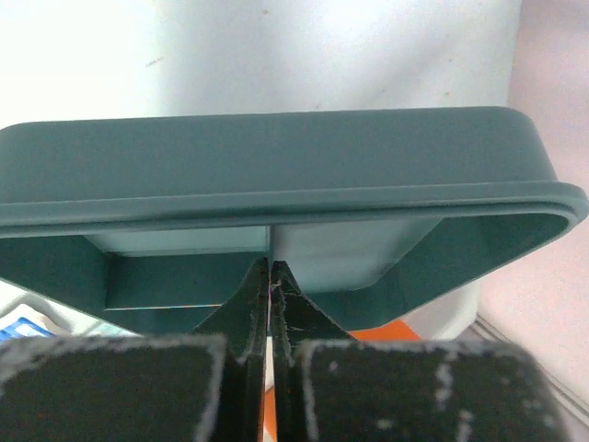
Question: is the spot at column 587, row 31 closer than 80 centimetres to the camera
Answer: Yep

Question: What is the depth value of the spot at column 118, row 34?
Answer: Approx. 18.0 centimetres

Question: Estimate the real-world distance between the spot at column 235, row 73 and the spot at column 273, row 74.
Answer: Approx. 2.6 centimetres

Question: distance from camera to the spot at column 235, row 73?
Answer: Approx. 22.5 centimetres

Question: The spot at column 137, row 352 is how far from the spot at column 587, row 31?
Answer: Approx. 41.7 centimetres

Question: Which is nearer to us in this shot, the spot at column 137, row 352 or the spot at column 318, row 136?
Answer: The spot at column 137, row 352

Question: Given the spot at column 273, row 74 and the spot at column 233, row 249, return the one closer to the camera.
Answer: The spot at column 233, row 249

